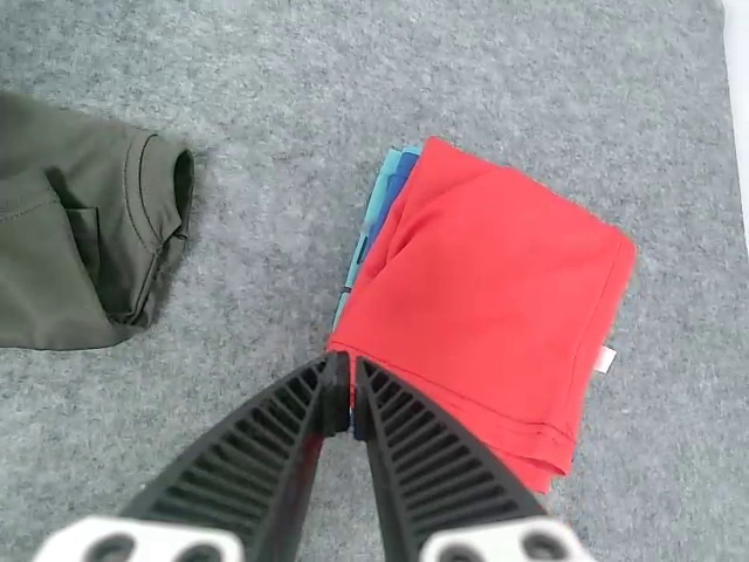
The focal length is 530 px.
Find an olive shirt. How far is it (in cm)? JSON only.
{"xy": [70, 234], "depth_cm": 28.7}
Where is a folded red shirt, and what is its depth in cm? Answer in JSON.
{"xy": [492, 294], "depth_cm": 30.0}
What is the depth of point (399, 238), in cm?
29.8
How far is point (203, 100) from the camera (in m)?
0.326
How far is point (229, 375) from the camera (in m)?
0.303
